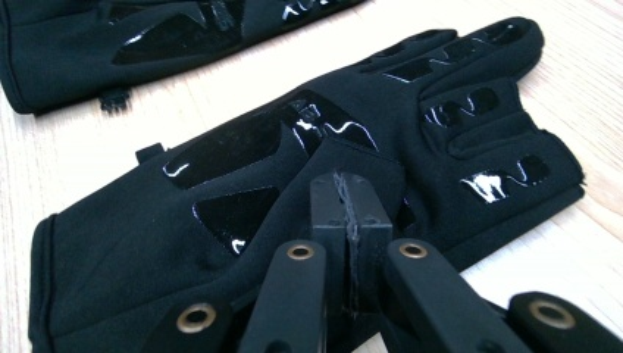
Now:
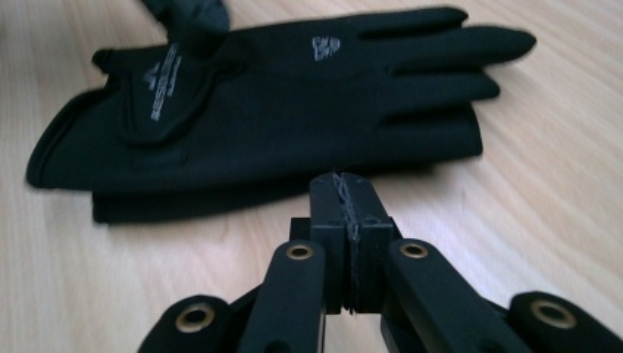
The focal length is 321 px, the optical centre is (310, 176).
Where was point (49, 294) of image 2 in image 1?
[30, 257]
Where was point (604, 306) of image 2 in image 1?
out of view
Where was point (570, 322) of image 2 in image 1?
on the gripper
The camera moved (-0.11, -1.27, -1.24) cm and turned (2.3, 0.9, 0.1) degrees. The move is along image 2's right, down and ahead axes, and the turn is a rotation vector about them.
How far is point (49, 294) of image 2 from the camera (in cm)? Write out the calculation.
Match in image 1: (30, 257)
Lens distortion: small
Without the rotation = (30, 257) rotated by (-2.3, -0.9, -0.1) degrees = (18, 273)
Disparity in x = 18 - 49 = -31 px
Pixels from centre = 18 - 310 = -292 px
Depth = (focal length · move right - pixels from centre · move ahead) / disparity = (321 · (-0.11) - (-292) · (-1.24)) / (-31) = (-35.31 - 362.08) / (-31) = -397.39 / (-31) = 12.8 cm
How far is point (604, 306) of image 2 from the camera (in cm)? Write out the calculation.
Match in image 1: out of view, so can't triangulate
Depth by eye ≈ 11.9 cm
